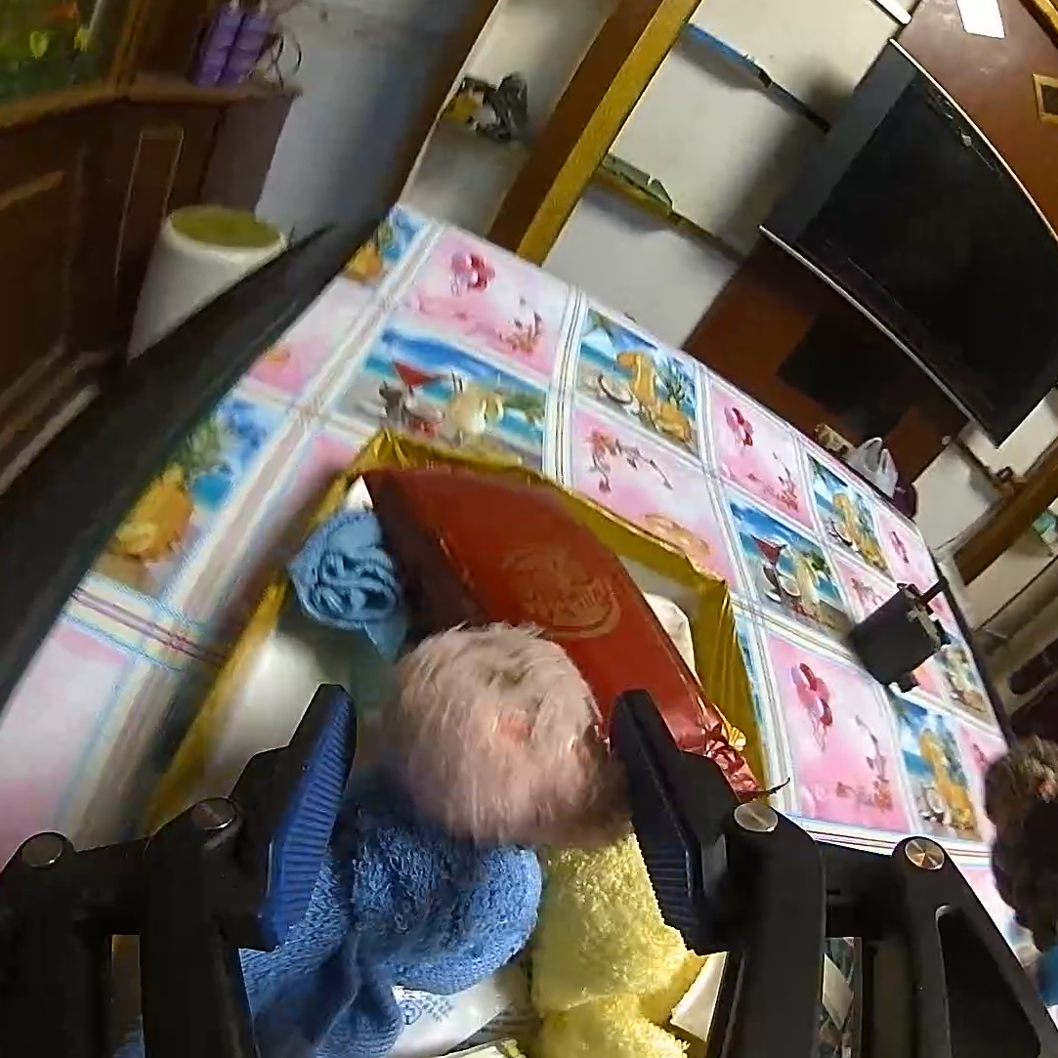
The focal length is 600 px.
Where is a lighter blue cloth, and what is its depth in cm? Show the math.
Pixel: (343, 575)
Edges: (322, 524), (373, 658)
Apparent size = √((373 − 322)² + (658 − 524)²) = 143 px
Actual size ≈ 4.8 cm
Depth = focal length × actual size / apparent size = 600 × 4.8 / 143 = 20.1 cm
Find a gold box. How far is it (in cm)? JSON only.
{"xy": [724, 605], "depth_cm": 27.2}
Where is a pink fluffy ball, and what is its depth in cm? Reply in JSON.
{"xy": [499, 741], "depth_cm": 10.3}
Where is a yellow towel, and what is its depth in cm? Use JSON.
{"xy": [607, 956], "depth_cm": 11.8}
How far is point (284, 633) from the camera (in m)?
0.200
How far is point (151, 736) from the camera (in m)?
0.162
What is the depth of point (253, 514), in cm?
23.7
